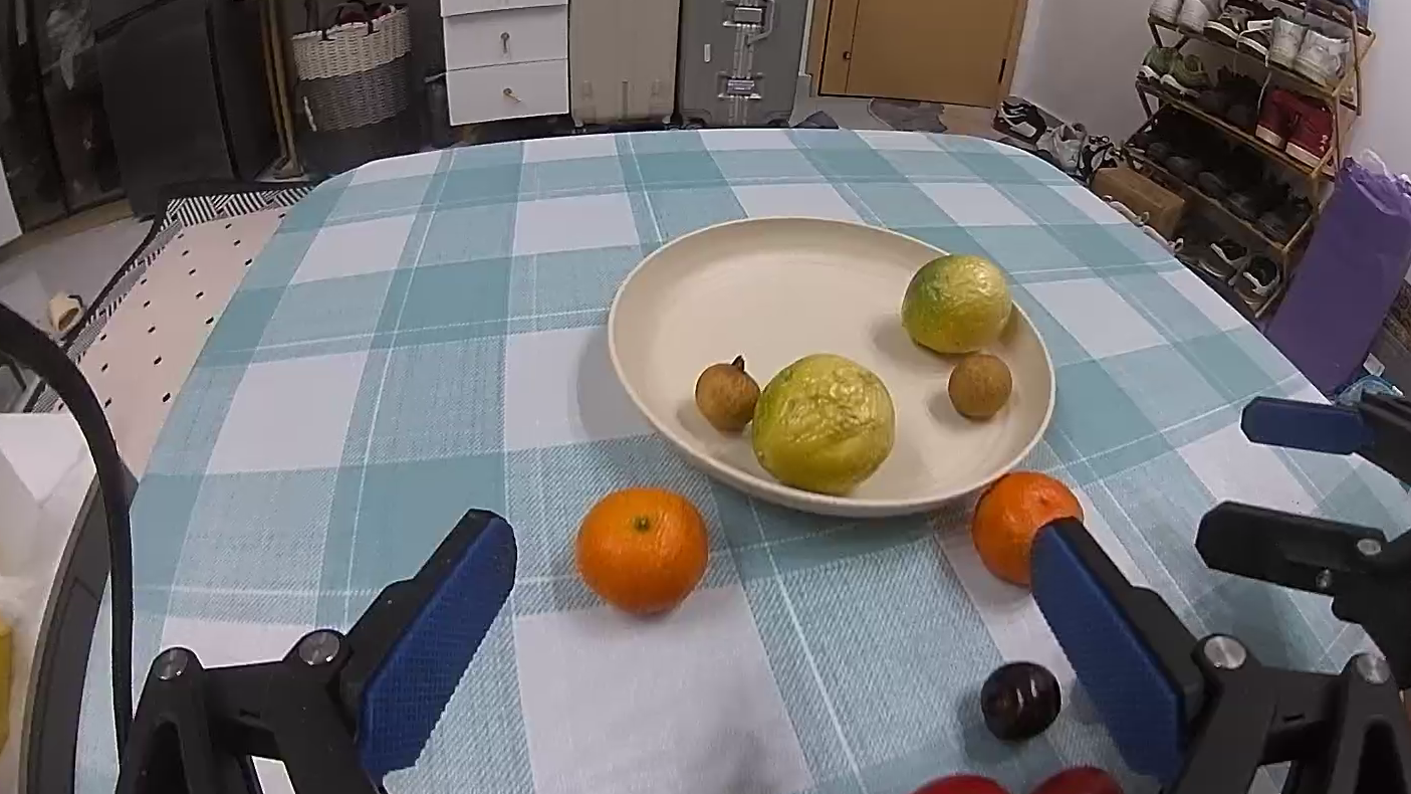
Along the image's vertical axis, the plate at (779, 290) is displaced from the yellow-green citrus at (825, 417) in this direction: up.
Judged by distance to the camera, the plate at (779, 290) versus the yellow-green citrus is farther.
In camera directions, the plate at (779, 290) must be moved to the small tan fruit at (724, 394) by 1 in left, 2 in down and 4 in back.
